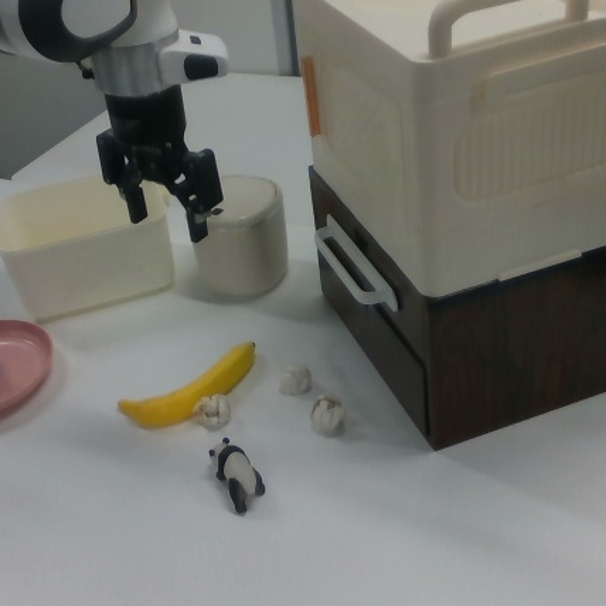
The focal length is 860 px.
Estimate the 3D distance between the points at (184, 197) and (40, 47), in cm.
22.6
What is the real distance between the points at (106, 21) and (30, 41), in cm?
6.5
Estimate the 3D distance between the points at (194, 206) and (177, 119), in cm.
8.9
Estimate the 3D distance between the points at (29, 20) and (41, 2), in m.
0.018
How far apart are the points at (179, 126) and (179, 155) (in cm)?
2.8
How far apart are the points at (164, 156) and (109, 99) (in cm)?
7.7
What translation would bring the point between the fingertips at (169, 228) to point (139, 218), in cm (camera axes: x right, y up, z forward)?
-3.5, 1.2, 2.0
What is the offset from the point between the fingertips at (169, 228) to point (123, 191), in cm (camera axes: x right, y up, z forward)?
-4.8, 3.9, -0.6
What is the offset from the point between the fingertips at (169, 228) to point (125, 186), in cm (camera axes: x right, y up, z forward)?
-4.5, 4.5, -1.3
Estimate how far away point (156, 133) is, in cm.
83.2
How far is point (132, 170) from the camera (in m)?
0.890
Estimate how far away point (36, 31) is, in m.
0.688
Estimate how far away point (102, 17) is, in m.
0.712
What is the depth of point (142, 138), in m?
0.832
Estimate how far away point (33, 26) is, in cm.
68.5
